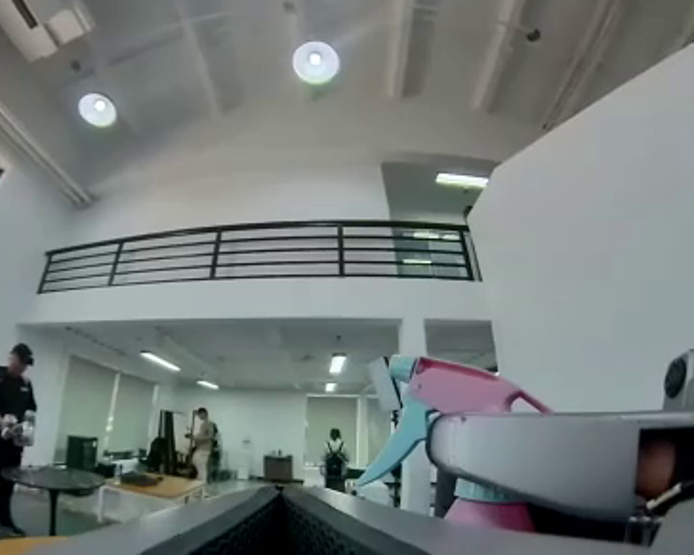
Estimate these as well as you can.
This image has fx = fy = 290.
pixel of the black-railed gallery = <241, 250>
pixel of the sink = not in frame
